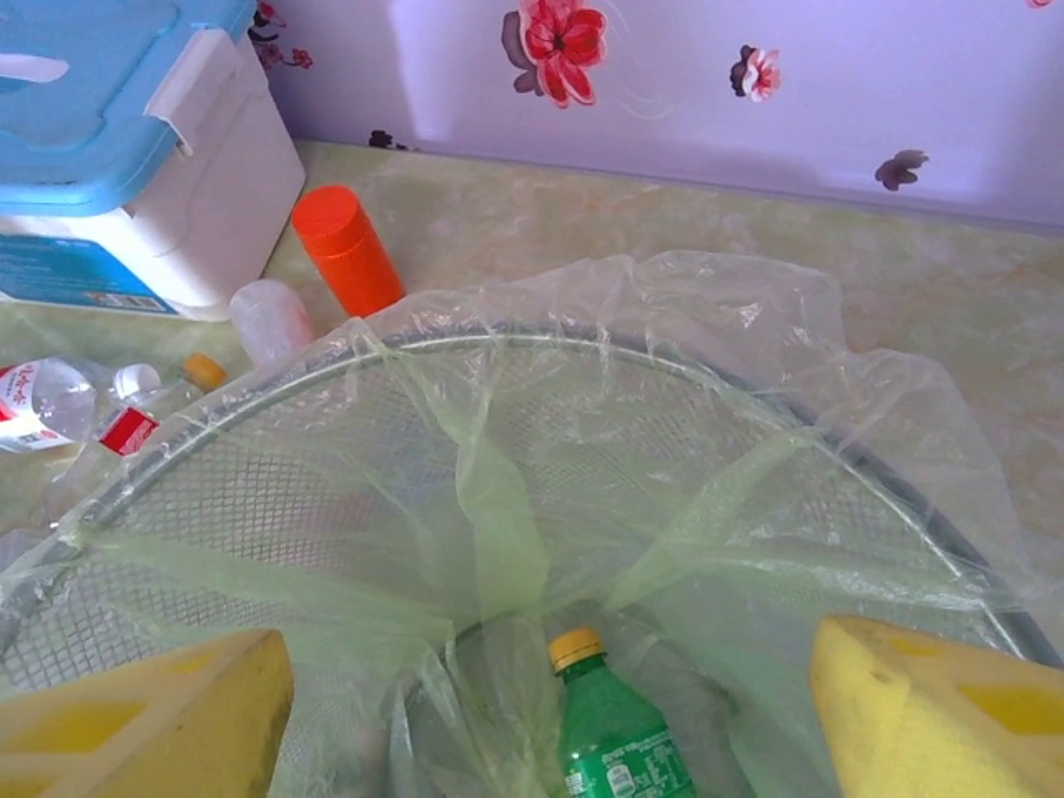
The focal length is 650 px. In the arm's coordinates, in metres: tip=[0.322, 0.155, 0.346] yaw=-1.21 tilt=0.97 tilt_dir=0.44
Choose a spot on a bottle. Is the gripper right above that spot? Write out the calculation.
Bottle: pixel (619, 752)
Where the gripper would land: (620, 741)
Offset right in the image ≈ -0.001 m
Offset up in the image ≈ -0.005 m
Image right, in the arm's axes = (cos(yaw), sin(yaw)) = (cos(-1.21), sin(-1.21)) = (0.353, -0.936)
Image up, in the arm's axes = (-sin(yaw), cos(yaw)) = (0.936, 0.353)
Move = offset right * image right + offset up * image up = -0.001 * (0.353, -0.936) + (-0.005) * (0.936, 0.353) = (-0.005, -0.001) m
New position = tip + move = (0.322, 0.155) + (-0.005, -0.001) = (0.317, 0.154) m
Distance to move = sqrt((-0.005)^2 + (-0.001)^2) = 0.005 m
Lined up (within 0.02 m)? 0.005 < 0.02, so yes
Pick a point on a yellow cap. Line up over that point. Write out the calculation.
Yellow cap: pixel (577, 644)
Where the gripper would land: (620, 741)
Offset right in the image ≈ -0.021 m
Offset up in the image ≈ 0.052 m
Image right, in the arm's axes = (cos(yaw), sin(yaw)) = (cos(-1.21), sin(-1.21)) = (0.353, -0.936)
Image up, in the arm's axes = (-sin(yaw), cos(yaw)) = (0.936, 0.353)
Move = offset right * image right + offset up * image up = -0.021 * (0.353, -0.936) + 0.052 * (0.936, 0.353) = (0.041, 0.038) m
New position = tip + move = (0.322, 0.155) + (0.041, 0.038) = (0.363, 0.193) m
Distance to move = sqrt(0.041^2 + 0.038^2) = 0.056 m
Lined up to begin with (within 0.02 m)? 0.056 >= 0.02, so no
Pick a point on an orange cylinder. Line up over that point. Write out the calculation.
Orange cylinder: pixel (330, 220)
Where the gripper would land: (620, 741)
Offset right in the image ≈ -0.175 m
Offset up in the image ≈ 0.328 m
Image right, in the arm's axes = (cos(yaw), sin(yaw)) = (cos(-1.21), sin(-1.21)) = (0.353, -0.936)
Image up, in the arm's axes = (-sin(yaw), cos(yaw)) = (0.936, 0.353)
Move = offset right * image right + offset up * image up = -0.175 * (0.353, -0.936) + 0.328 * (0.936, 0.353) = (0.245, 0.280) m
New position = tip + move = (0.322, 0.155) + (0.245, 0.280) = (0.567, 0.435) m
Distance to move = sqrt(0.245^2 + 0.280^2) = 0.372 m
Lined up to begin with (within 0.02 m)? 0.372 >= 0.02, so no
